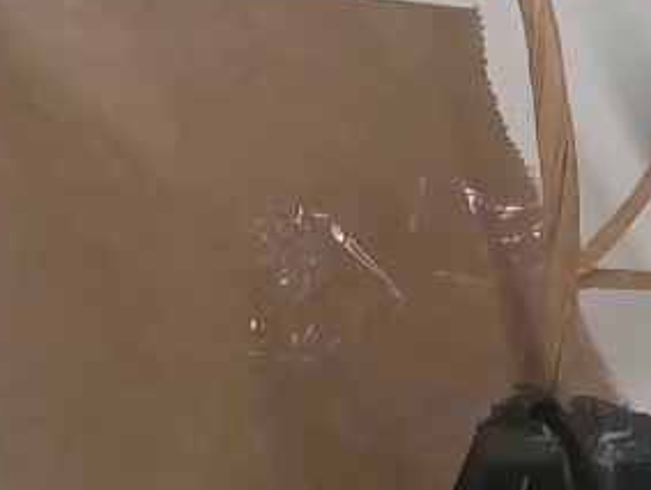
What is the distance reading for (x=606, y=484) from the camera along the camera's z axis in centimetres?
6.8

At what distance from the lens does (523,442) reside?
76 mm

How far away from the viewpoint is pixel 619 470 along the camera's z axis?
6.9 centimetres

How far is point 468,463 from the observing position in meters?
0.077

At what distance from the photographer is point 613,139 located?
19.5 centimetres

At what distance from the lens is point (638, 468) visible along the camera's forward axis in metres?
0.069
